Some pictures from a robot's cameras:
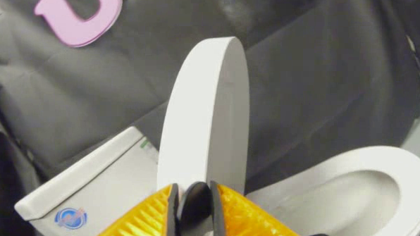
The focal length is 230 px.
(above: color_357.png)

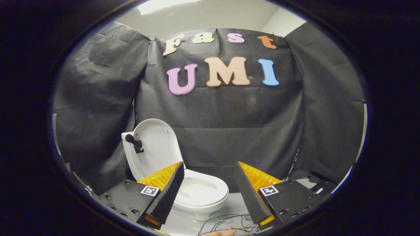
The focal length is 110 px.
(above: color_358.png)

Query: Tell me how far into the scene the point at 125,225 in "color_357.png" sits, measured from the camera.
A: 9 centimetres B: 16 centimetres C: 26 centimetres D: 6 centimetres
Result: A
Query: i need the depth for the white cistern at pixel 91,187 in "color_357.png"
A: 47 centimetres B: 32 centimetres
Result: B
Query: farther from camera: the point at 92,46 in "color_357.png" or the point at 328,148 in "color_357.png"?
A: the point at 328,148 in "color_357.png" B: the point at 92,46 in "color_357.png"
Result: A
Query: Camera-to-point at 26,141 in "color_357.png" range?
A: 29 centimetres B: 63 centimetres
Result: B
